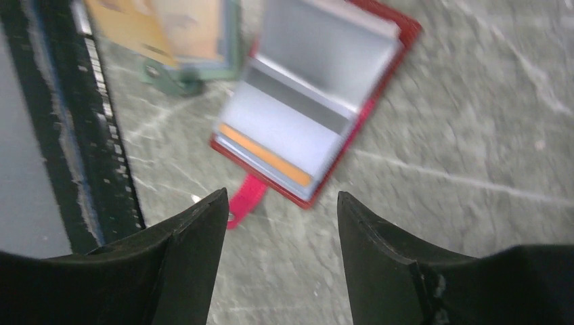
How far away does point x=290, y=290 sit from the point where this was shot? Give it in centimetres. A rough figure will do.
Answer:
About 27 centimetres from the camera.
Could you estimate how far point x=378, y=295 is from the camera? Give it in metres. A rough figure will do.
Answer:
About 0.08 metres from the camera.
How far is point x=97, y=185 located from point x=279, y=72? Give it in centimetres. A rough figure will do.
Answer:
Just about 25 centimetres.
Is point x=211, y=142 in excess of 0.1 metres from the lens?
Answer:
Yes
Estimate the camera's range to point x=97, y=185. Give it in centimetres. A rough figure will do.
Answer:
Maybe 32 centimetres.
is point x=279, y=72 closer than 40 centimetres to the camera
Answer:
Yes
